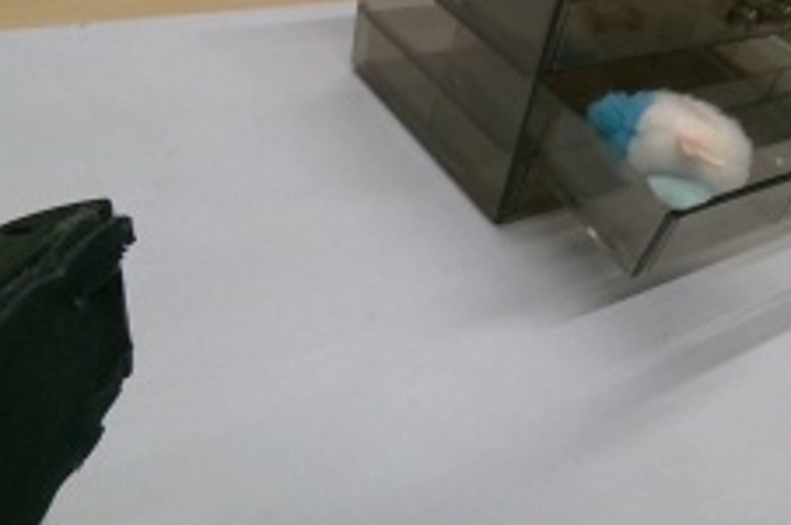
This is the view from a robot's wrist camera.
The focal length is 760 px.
Looking at the picture, what's the actual width of the small plush toy (m)? Roughly is fine. Just the number.
0.05

What depth does the camera see the small plush toy at (m)? Roughly is fine. Just the number.
0.25

